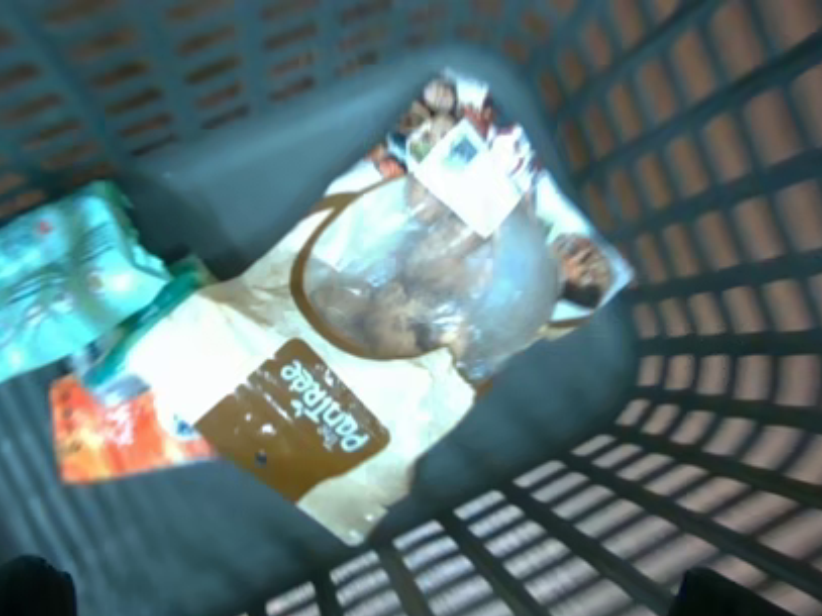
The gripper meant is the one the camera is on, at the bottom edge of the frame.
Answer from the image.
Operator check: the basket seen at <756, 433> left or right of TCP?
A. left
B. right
B
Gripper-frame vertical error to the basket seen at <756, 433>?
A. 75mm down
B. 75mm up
A
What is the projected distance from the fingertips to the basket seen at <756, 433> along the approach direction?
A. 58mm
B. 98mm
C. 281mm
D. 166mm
D
